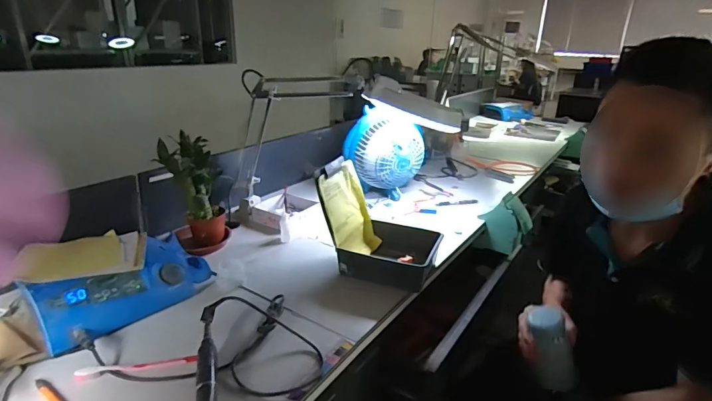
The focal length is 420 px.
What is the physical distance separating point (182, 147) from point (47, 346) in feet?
1.30

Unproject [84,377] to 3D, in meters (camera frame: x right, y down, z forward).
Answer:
(-0.344, 0.224, 0.529)

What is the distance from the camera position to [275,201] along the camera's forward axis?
3.447ft

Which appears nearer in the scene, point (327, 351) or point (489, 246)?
point (327, 351)

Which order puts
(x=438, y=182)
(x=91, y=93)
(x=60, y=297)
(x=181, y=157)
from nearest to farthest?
(x=60, y=297) < (x=181, y=157) < (x=438, y=182) < (x=91, y=93)

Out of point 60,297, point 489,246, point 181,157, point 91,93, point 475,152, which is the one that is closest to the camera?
point 60,297

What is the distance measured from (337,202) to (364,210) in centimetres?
9.6

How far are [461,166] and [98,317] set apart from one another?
112.1 cm

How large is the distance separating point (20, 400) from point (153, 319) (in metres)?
0.20

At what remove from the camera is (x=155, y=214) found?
2.904ft

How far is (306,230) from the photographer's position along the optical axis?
943 mm

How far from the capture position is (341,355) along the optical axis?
0.60 metres

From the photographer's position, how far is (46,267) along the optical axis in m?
0.60

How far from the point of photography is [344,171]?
84.5cm

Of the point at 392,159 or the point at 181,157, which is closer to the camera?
the point at 181,157

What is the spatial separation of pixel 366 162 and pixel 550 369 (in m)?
0.64

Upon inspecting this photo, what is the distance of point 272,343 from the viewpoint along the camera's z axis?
0.60m

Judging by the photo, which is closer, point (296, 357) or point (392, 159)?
point (296, 357)

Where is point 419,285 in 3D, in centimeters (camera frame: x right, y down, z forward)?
(11.3, 15.1, 74.6)

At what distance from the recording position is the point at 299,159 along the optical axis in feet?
4.10

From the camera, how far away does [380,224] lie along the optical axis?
2.909 feet

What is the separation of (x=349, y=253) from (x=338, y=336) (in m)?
0.18

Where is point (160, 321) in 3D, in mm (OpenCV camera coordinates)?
(-313, 194, 669)
